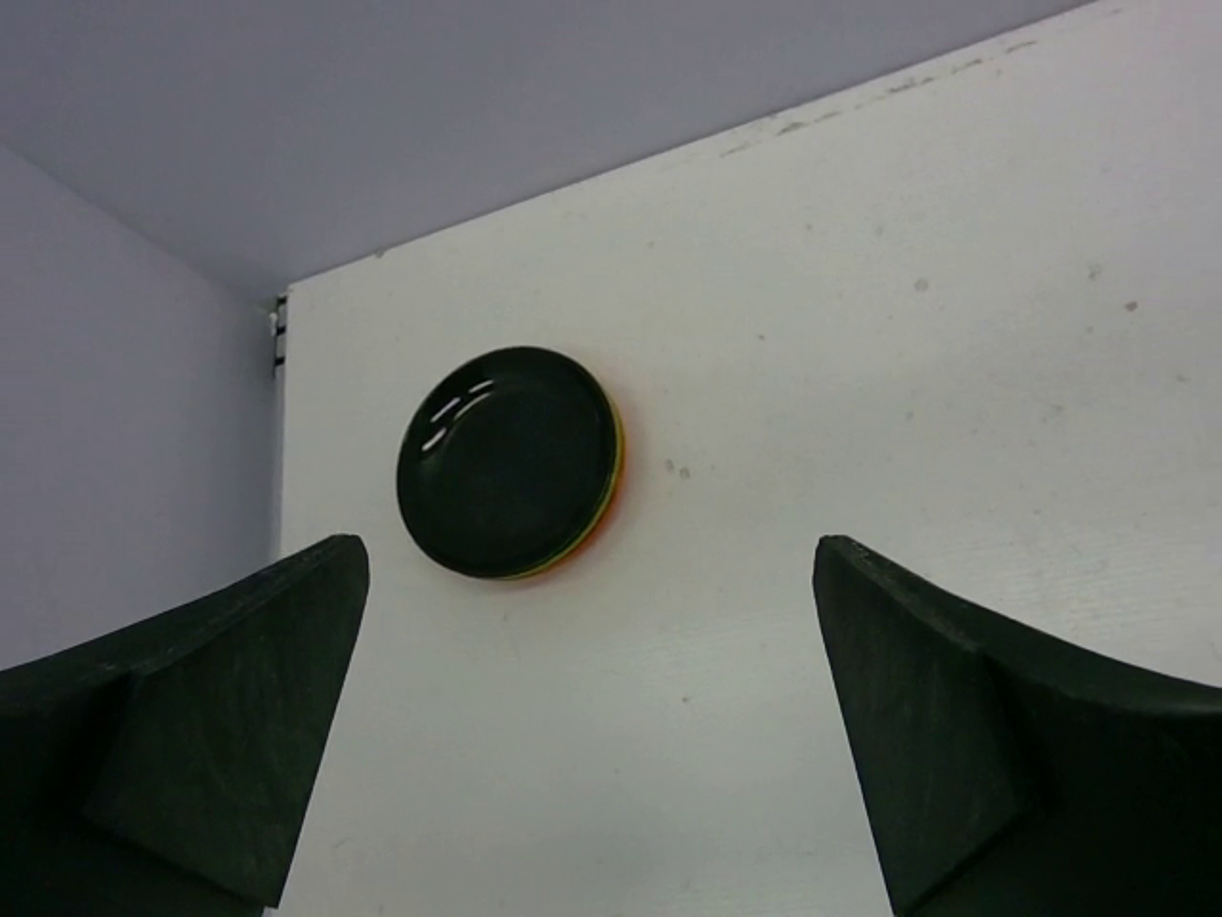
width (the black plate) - 5.9 inches
